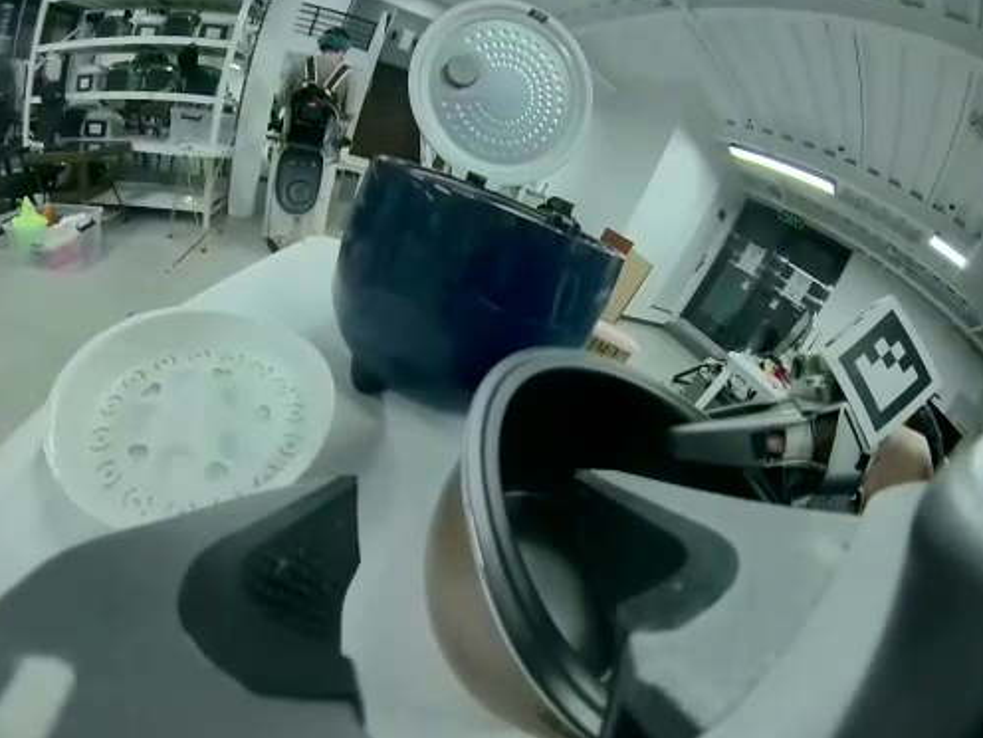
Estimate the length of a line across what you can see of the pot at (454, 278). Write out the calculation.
Actual size ≈ 22.1 cm
Opposite edges: (336, 260), (582, 344)
Size in the image = √((582 − 336)² + (344 − 260)²) = 260 px
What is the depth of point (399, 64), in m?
4.010
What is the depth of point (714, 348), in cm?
350.3
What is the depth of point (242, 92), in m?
1.778
